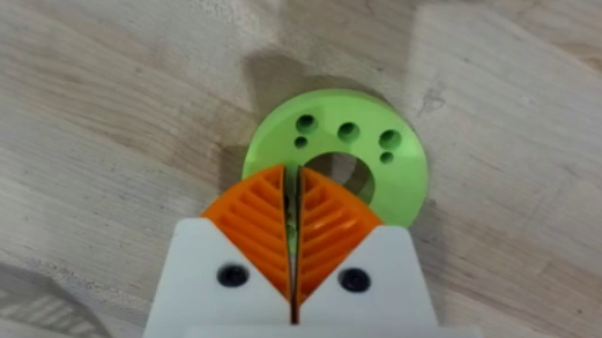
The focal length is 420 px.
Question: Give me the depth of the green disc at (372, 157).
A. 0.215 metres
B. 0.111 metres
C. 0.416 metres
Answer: A

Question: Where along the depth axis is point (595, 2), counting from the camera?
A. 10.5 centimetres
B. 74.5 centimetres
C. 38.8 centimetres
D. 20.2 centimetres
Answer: D

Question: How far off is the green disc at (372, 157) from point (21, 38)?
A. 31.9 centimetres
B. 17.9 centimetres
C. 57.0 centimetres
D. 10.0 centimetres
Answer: B

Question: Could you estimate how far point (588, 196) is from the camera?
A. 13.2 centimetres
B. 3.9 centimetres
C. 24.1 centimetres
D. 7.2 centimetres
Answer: C

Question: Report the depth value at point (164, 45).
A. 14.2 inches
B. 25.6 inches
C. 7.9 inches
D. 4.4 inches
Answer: C

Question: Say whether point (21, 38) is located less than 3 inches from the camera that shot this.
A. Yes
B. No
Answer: B

